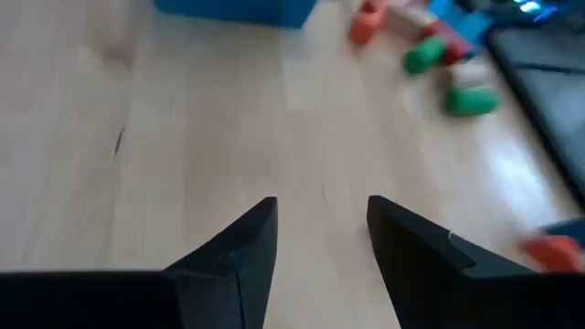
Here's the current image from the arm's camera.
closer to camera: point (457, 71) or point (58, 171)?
Point (58, 171) sits closer.
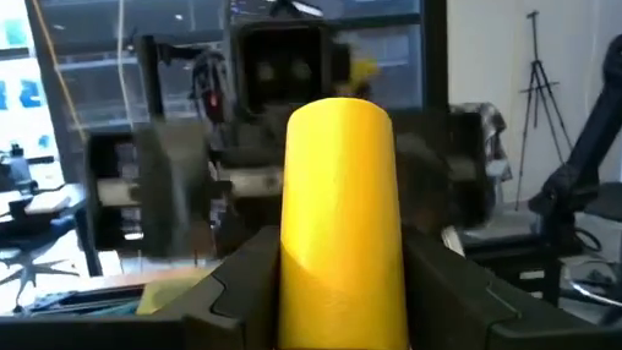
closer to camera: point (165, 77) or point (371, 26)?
Point (165, 77) sits closer.
